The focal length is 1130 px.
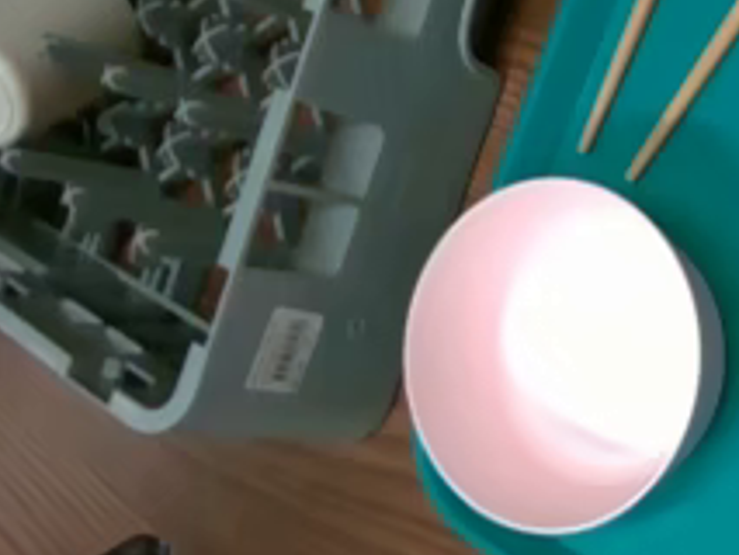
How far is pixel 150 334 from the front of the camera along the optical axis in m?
0.524

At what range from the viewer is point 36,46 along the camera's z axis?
53.9 cm

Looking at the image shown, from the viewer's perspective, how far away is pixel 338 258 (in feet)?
1.455

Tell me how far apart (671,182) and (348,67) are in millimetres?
126

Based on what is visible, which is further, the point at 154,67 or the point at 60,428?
the point at 60,428

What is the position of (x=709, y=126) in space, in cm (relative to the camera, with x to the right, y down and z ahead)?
(12.5, -5.6, 40.0)

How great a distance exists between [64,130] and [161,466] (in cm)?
17.9

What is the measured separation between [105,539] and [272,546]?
11.8cm

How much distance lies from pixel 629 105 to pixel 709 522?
0.157 m

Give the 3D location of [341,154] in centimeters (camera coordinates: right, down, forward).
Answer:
(-0.9, -4.7, 43.1)

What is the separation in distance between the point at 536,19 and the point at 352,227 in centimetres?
11.5

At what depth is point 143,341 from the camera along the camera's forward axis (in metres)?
0.517

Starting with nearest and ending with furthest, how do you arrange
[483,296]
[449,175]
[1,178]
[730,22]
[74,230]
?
[730,22] < [483,296] < [449,175] < [74,230] < [1,178]

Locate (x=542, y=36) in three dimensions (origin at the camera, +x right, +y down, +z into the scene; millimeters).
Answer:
(72, -99, 454)

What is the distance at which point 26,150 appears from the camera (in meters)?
0.573

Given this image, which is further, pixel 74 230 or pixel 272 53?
pixel 74 230

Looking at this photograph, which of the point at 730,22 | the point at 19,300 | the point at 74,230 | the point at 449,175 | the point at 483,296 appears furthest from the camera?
the point at 74,230

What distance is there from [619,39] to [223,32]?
0.658 ft

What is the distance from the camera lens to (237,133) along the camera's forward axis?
0.550m

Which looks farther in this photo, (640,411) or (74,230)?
(74,230)

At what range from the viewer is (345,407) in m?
0.474

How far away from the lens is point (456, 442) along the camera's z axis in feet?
1.363

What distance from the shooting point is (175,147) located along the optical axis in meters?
0.549
